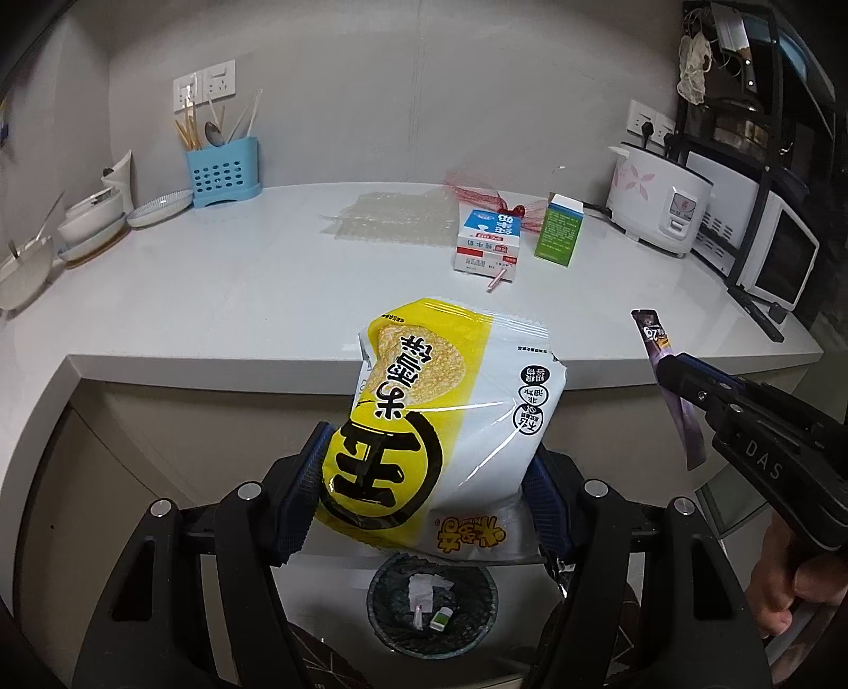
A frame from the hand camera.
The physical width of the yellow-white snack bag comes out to 58 mm.
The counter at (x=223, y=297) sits 281 mm from the camera.
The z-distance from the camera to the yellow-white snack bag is 95 mm.
